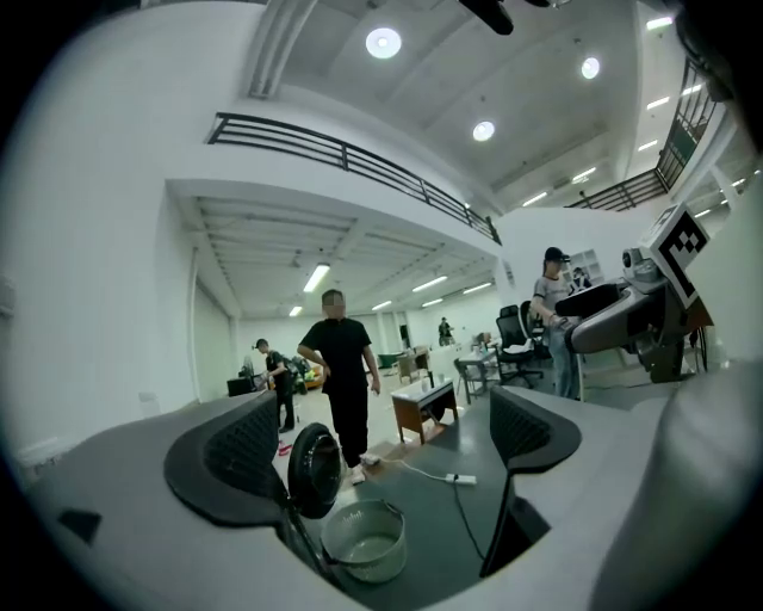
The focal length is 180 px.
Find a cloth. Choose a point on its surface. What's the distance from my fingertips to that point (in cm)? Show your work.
Where the fingertips would meet: pixel (398, 388), depth ≈ 11.0 cm
Cloth: pixel (340, 343), depth ≈ 142.9 cm
Ahead = object depth − fingertip depth = 142.9 − 11.0 = 131.9 cm
Right of the fingertips ≈ -37.9 cm
Down from the fingertips ≈ 25.3 cm
Distance = √(ahead² + right² + down²) = √(131.9² + (-37.9)² + 25.3²) = 139.5 cm
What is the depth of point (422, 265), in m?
3.87
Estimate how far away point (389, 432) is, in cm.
204.6
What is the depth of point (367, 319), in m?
6.31
